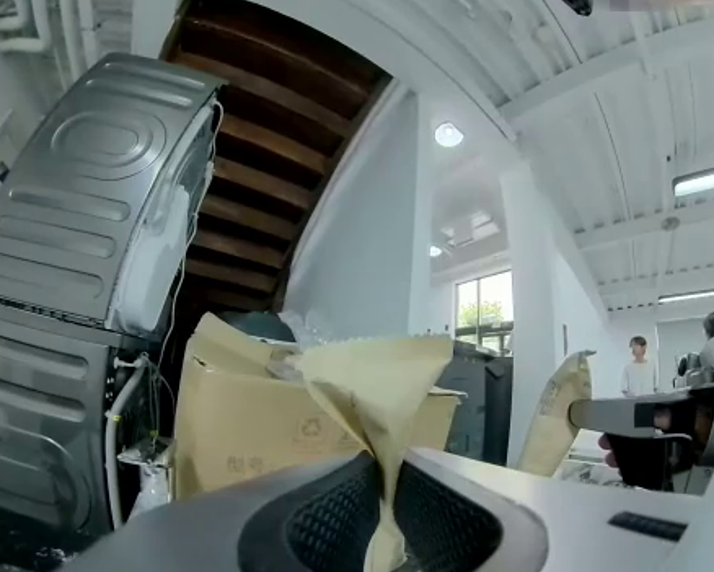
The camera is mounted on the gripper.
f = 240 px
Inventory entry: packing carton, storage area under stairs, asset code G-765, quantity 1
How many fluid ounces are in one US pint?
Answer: 16 US fluid ounces
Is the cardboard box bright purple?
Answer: No, the cardboard box is tan.
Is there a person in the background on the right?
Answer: Yes, there is.
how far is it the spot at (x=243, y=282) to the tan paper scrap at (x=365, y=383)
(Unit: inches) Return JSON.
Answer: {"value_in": 86.6}
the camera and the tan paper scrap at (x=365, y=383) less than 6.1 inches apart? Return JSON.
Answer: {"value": true}
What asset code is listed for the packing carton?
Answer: The asset code listed is G-765.
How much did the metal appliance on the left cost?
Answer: I can't tell its price from the photo.
